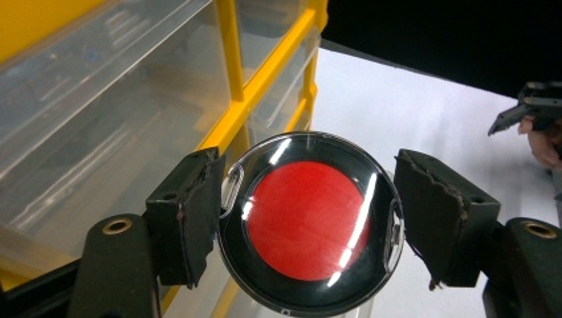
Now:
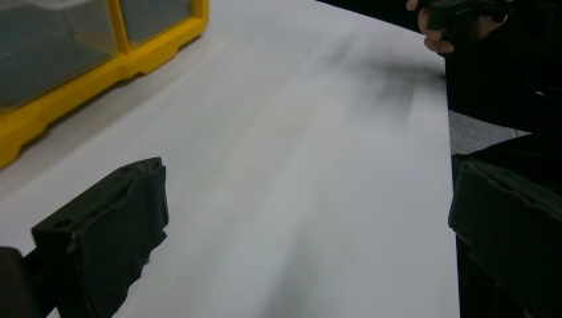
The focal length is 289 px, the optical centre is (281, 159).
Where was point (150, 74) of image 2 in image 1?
hidden
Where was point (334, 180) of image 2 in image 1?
out of view
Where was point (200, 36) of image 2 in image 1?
hidden
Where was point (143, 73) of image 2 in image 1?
hidden
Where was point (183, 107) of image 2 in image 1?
hidden
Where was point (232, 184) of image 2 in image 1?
out of view
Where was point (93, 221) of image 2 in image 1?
on the gripper
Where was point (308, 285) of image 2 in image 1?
out of view
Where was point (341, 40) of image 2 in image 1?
[433, 133]
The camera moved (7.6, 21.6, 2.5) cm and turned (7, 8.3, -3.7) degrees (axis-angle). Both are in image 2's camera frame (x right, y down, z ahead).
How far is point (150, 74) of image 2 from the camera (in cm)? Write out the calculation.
Same point in image 1: hidden, so can't triangulate
Depth ≈ 30.4 cm
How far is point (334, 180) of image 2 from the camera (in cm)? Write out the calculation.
Same point in image 1: out of view, so can't triangulate
Depth ≈ 24.7 cm
